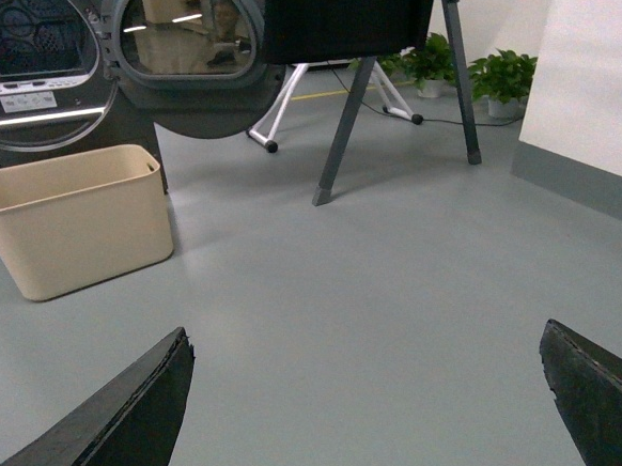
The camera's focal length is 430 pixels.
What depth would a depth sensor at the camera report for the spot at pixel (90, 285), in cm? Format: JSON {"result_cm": 102.4}
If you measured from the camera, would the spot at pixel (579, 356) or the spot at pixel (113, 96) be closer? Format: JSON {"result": "spot at pixel (579, 356)"}
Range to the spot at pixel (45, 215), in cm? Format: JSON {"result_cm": 90.9}
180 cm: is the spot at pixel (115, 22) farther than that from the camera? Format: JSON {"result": false}
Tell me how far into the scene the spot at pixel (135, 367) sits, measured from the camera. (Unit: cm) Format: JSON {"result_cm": 8.4}
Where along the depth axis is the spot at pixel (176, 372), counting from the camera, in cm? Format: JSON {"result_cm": 9.0}
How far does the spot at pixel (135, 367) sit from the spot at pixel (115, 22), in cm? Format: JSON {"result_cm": 121.2}
